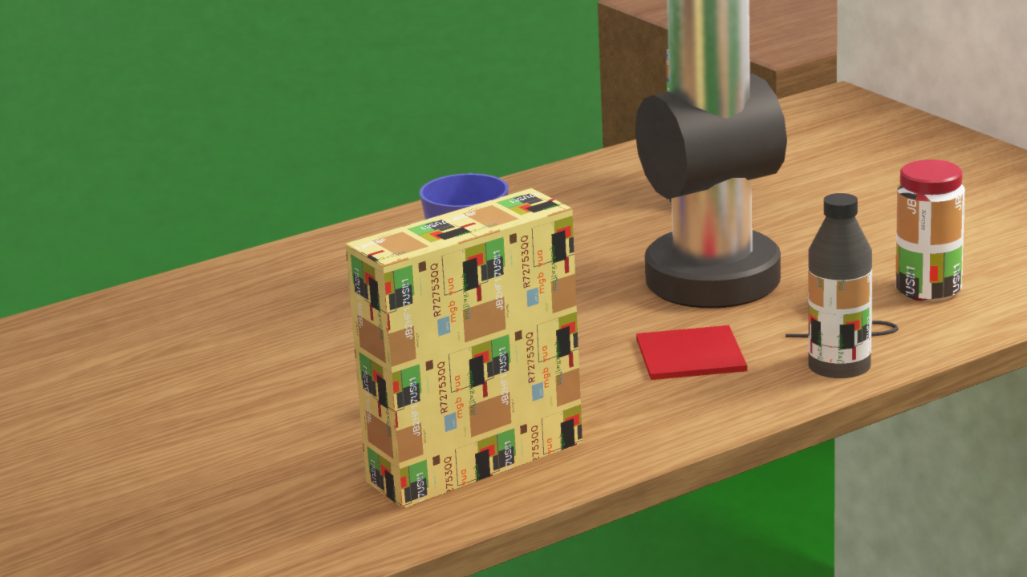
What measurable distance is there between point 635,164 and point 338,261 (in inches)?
15.65

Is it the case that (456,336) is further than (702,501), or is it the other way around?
(702,501)

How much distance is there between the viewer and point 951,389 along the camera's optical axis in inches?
84.33

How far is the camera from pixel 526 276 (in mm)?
1938

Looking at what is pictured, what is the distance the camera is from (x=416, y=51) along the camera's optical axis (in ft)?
17.464

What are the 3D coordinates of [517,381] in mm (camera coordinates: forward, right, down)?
(1968, 4, 78)

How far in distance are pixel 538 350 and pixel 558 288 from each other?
0.056m

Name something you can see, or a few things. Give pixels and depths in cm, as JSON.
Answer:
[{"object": "tile", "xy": [691, 352], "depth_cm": 217.2}, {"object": "bottle", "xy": [839, 292], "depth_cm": 208.6}]

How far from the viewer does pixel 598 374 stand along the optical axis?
7.062 feet

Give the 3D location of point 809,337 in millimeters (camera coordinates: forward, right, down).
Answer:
(2131, 268, 45)

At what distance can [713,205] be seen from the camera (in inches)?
88.77

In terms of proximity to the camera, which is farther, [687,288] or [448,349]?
[687,288]

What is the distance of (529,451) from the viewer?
200.0cm

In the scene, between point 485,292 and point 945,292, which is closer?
point 485,292

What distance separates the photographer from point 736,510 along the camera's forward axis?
333.5 centimetres

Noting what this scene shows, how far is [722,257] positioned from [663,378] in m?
0.192

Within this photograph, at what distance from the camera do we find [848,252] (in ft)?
6.806

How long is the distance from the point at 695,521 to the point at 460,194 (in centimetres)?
110.0
